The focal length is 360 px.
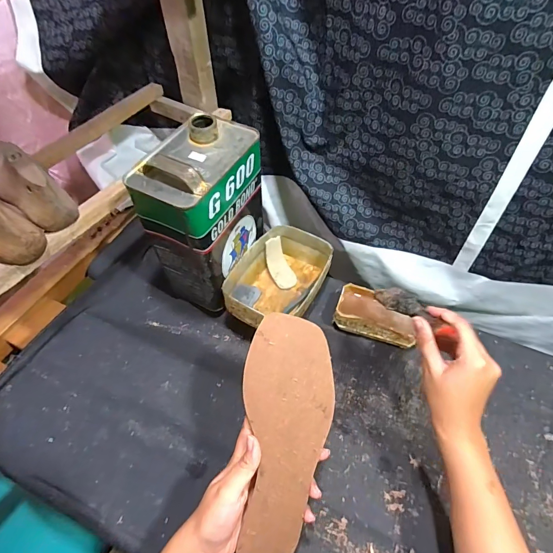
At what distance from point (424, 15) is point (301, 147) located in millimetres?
280

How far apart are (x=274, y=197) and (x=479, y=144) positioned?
1.428 feet

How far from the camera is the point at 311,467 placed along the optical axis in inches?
13.34

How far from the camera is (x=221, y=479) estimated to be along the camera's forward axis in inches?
12.74

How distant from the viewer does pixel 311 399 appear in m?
0.34

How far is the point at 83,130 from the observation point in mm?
622

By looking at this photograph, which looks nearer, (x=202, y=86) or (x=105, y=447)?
(x=105, y=447)

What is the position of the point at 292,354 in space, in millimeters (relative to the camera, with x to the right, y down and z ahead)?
(15, 75, 342)

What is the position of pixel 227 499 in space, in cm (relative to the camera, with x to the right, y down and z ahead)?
(-4.3, 19.4, 31.1)

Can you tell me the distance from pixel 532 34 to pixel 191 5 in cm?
48.8

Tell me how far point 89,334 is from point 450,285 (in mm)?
684

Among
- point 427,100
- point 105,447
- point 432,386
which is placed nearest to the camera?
point 432,386

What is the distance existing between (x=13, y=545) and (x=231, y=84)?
91.6cm

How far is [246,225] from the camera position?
0.56m

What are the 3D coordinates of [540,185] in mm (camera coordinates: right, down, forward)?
(396, -136, 534)

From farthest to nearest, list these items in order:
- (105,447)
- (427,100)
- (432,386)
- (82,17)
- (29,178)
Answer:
(82,17)
(427,100)
(105,447)
(29,178)
(432,386)

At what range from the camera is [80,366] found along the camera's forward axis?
1.725ft

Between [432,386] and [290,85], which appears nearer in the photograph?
[432,386]

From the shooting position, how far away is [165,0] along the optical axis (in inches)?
22.75

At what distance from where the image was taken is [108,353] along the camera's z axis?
1.758ft

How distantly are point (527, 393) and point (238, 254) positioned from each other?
45.7cm

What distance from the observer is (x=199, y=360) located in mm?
542
